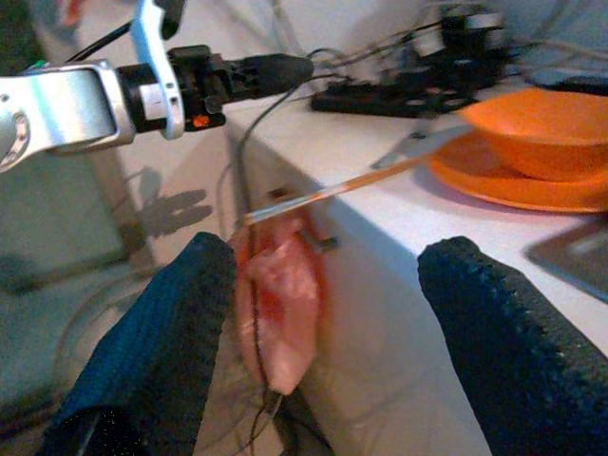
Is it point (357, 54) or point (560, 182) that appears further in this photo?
point (357, 54)

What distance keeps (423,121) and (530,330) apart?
0.594 metres

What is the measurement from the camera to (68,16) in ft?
2.026

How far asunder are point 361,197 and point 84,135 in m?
0.255

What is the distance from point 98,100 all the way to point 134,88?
24 mm

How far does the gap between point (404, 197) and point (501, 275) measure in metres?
0.321

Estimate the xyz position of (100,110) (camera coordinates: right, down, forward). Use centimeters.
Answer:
(-13.2, -7.2, 25.0)

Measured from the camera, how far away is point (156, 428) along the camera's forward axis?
5.9 cm

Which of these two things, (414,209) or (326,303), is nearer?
(414,209)

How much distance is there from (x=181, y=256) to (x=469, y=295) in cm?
6.4

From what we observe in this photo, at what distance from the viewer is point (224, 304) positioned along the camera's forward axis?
97 mm

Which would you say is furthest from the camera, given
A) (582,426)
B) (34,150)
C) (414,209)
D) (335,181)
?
(335,181)

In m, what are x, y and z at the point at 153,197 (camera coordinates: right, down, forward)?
(-0.319, -0.051, 0.822)

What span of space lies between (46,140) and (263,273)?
326mm

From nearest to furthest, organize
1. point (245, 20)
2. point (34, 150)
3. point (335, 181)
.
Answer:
point (34, 150) → point (335, 181) → point (245, 20)

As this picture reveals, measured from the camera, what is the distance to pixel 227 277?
100 mm

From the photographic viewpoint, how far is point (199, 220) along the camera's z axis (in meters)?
0.884

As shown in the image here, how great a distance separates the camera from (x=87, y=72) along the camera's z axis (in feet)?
0.793

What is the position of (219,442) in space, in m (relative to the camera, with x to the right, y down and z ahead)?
(-0.185, 0.506, 0.862)

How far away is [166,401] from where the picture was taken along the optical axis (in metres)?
0.062

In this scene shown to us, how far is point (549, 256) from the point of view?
280mm

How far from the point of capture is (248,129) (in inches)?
25.63

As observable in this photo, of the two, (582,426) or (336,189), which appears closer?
(582,426)
